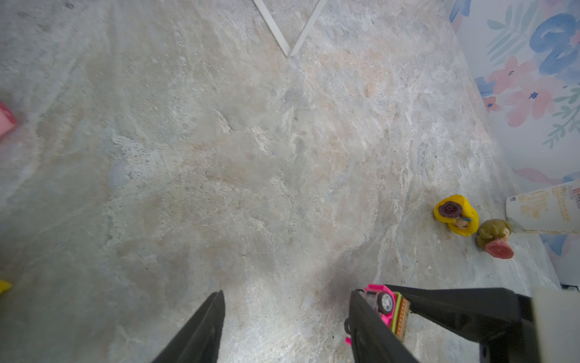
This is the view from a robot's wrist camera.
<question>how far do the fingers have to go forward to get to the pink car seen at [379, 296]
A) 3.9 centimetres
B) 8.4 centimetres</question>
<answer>A</answer>
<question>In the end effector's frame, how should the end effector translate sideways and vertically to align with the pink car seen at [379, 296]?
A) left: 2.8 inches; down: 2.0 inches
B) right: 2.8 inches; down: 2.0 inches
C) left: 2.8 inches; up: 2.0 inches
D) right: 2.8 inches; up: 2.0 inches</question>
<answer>B</answer>
